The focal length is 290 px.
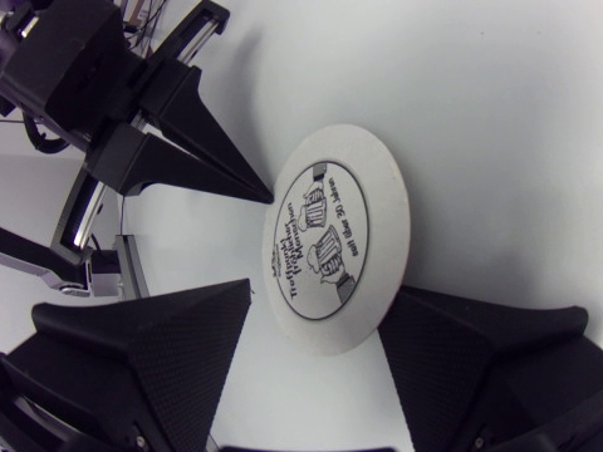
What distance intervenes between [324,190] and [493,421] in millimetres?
112

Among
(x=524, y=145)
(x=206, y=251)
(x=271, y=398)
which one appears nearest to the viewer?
(x=524, y=145)

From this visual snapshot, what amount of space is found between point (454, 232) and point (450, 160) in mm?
26

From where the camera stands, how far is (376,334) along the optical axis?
114mm

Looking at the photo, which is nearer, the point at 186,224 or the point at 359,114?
the point at 359,114

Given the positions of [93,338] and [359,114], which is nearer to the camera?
[93,338]

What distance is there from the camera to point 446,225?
9.3 centimetres

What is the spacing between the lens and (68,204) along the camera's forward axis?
0.369ft

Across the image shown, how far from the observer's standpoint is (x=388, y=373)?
0.11 meters

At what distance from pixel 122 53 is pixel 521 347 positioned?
174 mm

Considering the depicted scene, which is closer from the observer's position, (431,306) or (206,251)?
(431,306)

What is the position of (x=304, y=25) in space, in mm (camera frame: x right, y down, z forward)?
(1, -124, 146)

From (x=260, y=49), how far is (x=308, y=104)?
0.08 metres

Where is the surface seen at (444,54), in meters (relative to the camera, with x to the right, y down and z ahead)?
(0.056, -0.067, 0.088)

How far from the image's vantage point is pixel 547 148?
0.06m

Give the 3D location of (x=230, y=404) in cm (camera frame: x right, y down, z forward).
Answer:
(-6.5, 16.2, 21.7)

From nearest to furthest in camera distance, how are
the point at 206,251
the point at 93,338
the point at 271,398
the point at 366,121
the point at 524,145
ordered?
the point at 93,338, the point at 524,145, the point at 366,121, the point at 271,398, the point at 206,251

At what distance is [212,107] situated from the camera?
23.0cm

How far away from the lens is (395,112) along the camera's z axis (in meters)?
0.11

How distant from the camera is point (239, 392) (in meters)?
0.20

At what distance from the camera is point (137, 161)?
0.11 metres

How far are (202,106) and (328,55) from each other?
7.1 cm

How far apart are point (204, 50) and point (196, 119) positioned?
0.21m
